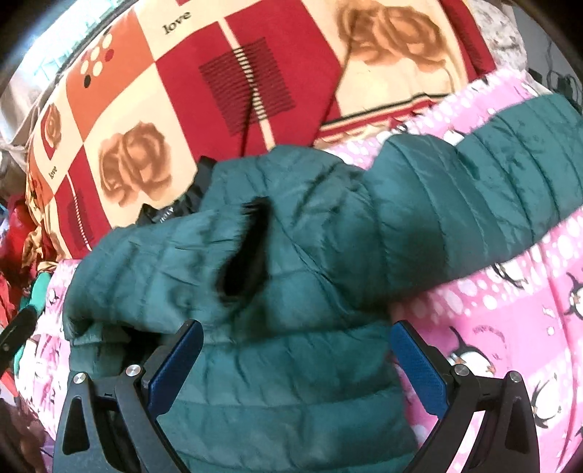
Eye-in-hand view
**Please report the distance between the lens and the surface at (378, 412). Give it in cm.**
10.1

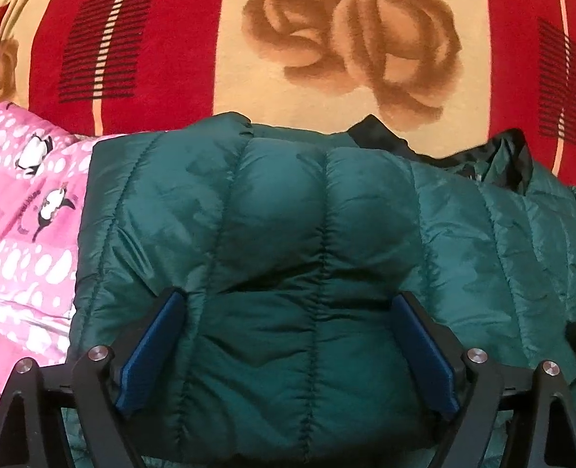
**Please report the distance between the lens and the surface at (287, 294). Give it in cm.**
10.5

